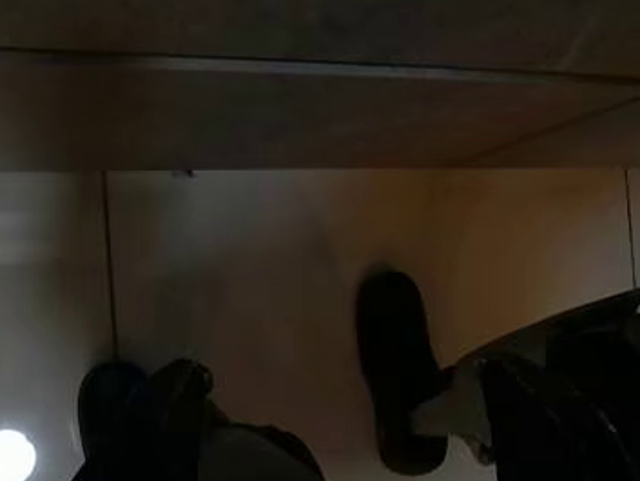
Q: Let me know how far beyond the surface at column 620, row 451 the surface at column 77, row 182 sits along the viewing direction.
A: 20.9 inches
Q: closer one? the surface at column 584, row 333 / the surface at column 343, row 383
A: the surface at column 584, row 333
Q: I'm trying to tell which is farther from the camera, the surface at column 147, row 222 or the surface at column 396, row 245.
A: the surface at column 396, row 245
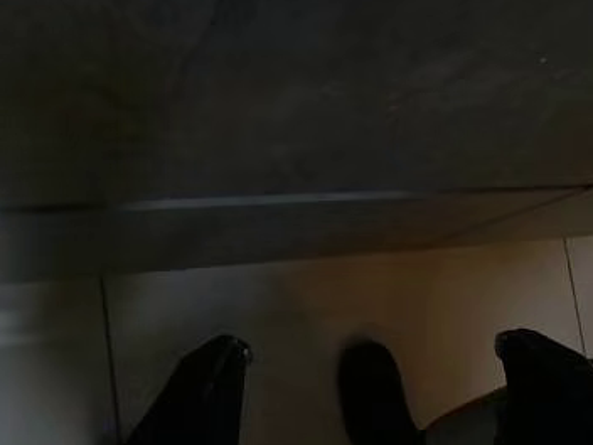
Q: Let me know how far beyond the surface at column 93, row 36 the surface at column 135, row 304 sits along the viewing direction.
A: 18.0 inches
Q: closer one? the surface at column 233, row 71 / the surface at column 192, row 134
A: the surface at column 233, row 71
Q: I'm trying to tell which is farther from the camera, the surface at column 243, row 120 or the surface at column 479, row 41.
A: the surface at column 243, row 120
